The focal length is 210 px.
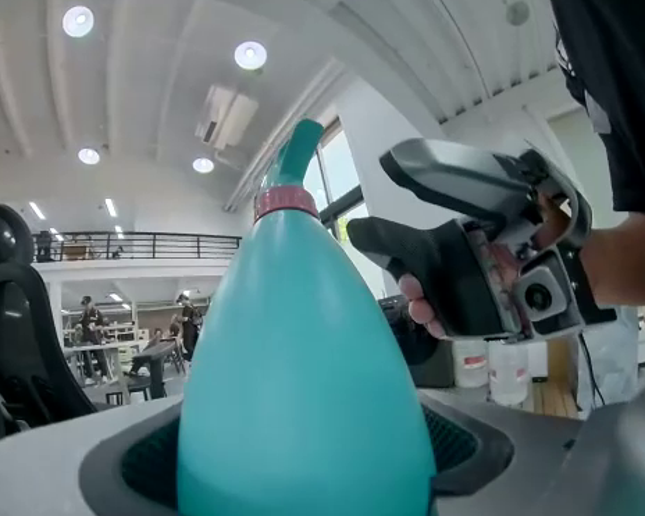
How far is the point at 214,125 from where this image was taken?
140.25 inches

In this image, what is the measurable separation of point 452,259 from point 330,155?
4448mm

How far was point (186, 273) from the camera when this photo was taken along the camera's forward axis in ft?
15.625

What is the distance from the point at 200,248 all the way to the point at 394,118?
17.402 ft

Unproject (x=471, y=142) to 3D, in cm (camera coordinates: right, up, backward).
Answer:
(161.2, 129.8, -195.2)

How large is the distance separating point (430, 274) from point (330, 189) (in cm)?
410.6

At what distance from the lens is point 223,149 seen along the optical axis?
4665 mm

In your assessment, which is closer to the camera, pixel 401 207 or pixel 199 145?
pixel 401 207

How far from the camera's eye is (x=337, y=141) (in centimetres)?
395.1

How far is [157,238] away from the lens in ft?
14.949

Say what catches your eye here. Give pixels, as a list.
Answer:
- spray bottle [305,412]

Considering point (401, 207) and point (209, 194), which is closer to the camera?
point (401, 207)

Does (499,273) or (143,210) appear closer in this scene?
(499,273)

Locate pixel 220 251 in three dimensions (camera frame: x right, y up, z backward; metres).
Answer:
(-2.921, 0.261, -5.662)

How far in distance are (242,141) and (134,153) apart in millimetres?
2955

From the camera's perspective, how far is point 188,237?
510.8 centimetres

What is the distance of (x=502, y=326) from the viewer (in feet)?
0.376

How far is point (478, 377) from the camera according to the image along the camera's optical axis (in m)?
1.326
